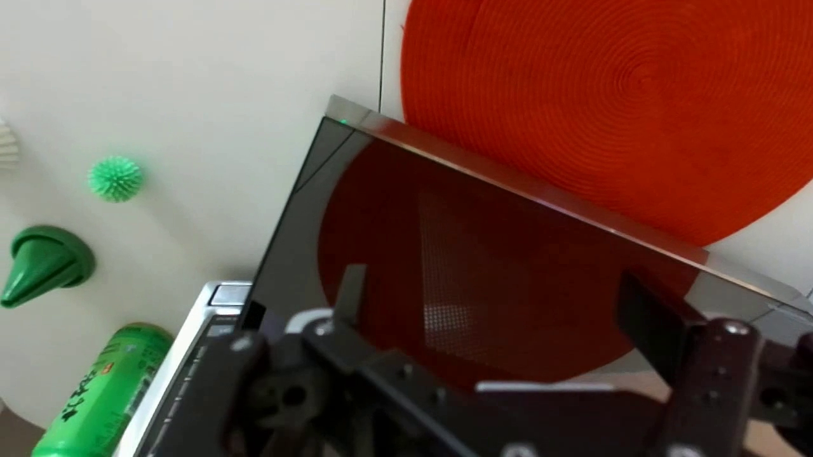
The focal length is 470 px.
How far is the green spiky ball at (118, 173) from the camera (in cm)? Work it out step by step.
True span ≈ 3.9 cm
Endpoints: (103, 198), (129, 158)
Span in the image = √((129 − 103)² + (198 − 158)²) = 48 px
Depth = focal length × true span ÷ span in the image = 470 × 3.9 ÷ 48 = 38.2 cm
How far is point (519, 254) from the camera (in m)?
0.354
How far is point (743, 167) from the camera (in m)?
0.391
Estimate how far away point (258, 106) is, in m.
0.371
